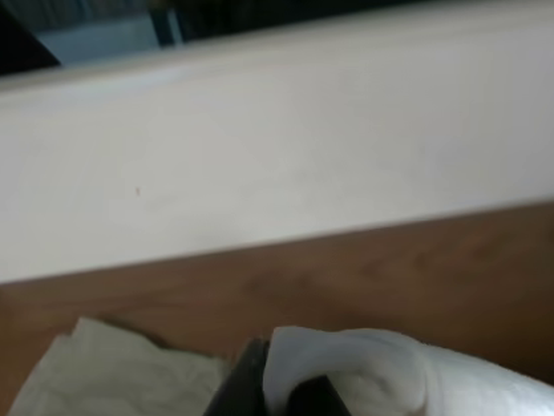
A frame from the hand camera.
Q: Check which of the spot at (383,109) and the spot at (233,235) is farther from the camera. Reply in plain English.
A: Probably the spot at (233,235).
Q: How far off is the spot at (550,306) from whoever took this picture? Reply in plain English.
A: Roughly 637 millimeters from the viewpoint.
Q: So is the spot at (538,350) further from the camera than 300 millimeters, would you say?
A: Yes
Q: What is the depth value of the spot at (403,306)? Reply in plain English.
A: The camera is 676 millimeters from the spot at (403,306).
Q: Give me the depth of the spot at (56,372). Reply in plain English.
A: Its depth is about 597 millimeters.
